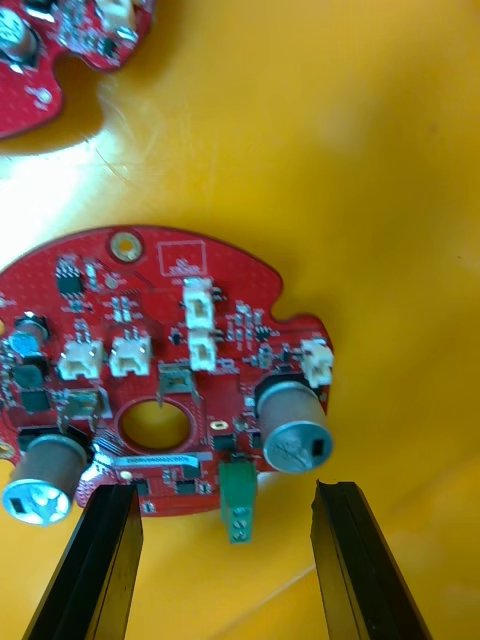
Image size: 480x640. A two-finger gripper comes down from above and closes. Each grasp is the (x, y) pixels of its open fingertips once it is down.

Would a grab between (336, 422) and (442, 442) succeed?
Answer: No

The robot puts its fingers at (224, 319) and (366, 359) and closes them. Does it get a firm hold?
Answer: No

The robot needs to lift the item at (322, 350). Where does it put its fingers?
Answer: [[211, 394], [367, 393]]

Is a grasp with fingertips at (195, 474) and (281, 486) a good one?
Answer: Yes

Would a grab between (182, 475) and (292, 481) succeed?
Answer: Yes

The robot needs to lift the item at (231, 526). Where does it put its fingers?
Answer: [[179, 486], [287, 495]]

